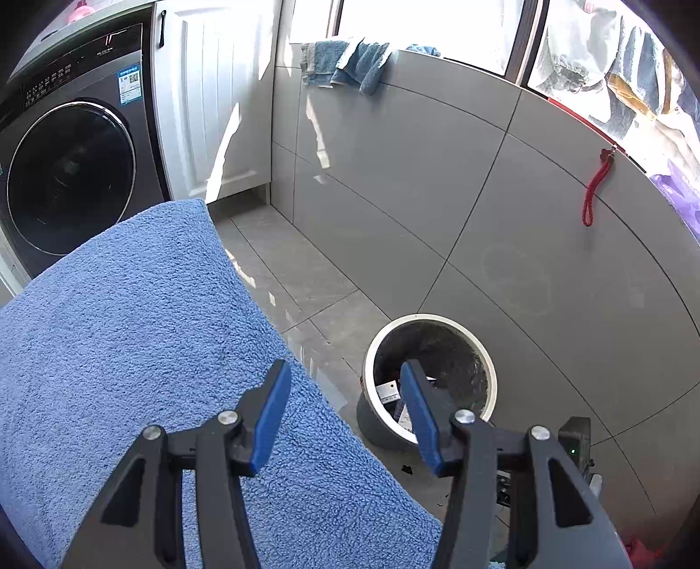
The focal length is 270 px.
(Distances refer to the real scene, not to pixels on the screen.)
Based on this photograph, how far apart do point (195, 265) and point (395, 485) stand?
0.249 m

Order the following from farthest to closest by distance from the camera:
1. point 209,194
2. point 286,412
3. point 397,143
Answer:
point 209,194 > point 397,143 > point 286,412

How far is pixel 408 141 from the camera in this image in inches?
18.56

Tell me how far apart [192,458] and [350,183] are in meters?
0.702

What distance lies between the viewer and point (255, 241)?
0.948 m

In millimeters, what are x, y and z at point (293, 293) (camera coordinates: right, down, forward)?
(-165, -5, 827)

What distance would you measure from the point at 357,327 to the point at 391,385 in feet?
1.051

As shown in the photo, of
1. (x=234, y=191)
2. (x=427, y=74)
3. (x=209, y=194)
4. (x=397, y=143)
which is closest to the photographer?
(x=427, y=74)

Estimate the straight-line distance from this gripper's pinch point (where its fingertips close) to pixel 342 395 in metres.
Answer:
0.565

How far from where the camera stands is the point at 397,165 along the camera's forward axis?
524 millimetres

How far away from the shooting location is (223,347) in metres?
0.184

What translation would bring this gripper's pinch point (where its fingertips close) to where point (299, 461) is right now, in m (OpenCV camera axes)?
(-0.029, 0.070, 0.013)

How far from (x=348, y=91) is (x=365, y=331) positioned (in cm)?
65.1

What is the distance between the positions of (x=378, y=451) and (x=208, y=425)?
0.604 meters

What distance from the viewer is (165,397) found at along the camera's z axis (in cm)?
15.1

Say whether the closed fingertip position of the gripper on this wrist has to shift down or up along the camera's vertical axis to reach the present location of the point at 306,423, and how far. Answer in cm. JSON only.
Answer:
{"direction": "down", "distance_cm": 4.9}

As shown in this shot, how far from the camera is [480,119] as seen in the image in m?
0.335

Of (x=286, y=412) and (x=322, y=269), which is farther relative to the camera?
(x=322, y=269)

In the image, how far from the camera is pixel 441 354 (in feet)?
1.736

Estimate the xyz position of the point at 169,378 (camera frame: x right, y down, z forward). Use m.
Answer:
(-0.130, 0.061, 0.160)

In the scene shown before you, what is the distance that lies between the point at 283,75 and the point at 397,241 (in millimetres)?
665

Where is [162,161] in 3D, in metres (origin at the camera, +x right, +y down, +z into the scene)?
(-0.587, -0.426, 0.629)

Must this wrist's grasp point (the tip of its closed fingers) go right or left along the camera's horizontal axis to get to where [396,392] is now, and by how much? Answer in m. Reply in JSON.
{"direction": "right", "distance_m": 0.091}

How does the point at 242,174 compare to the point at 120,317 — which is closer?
the point at 120,317

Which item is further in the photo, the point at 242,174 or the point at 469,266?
the point at 242,174

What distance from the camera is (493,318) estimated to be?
1.668 ft

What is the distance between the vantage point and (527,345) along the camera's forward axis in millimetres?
460
